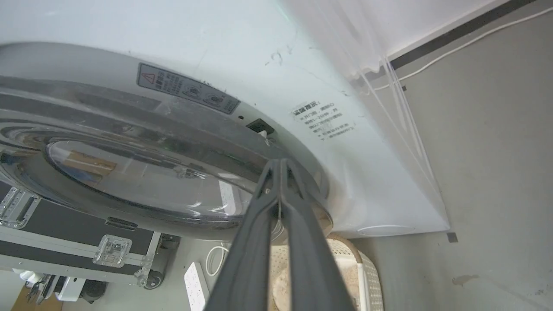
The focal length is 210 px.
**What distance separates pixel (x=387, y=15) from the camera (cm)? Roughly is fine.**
57 centimetres

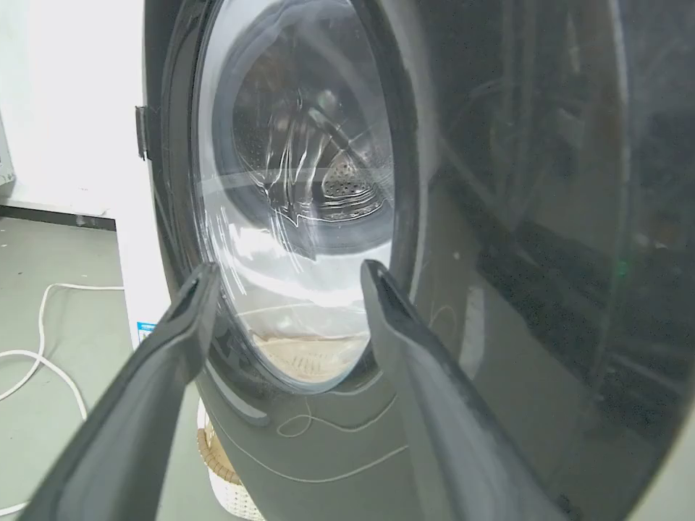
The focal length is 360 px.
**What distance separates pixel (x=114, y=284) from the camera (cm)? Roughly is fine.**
84 centimetres

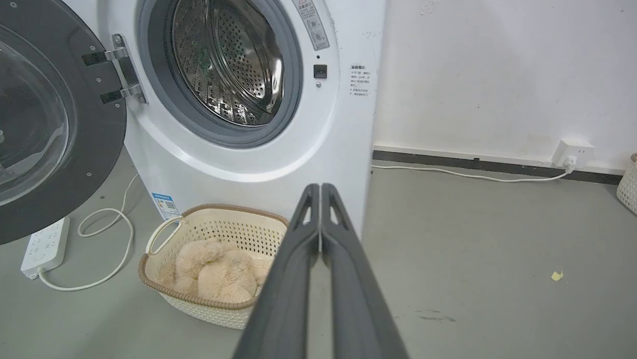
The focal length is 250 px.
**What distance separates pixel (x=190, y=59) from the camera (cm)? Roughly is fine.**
55 centimetres

